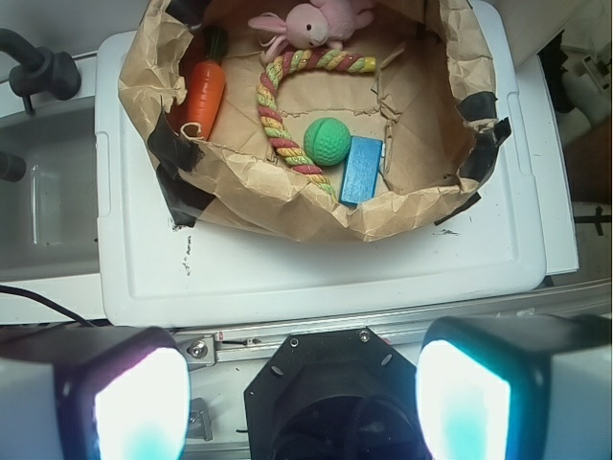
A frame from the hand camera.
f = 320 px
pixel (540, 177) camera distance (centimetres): 30.2
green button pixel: not in view
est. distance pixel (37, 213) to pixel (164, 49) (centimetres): 24.8
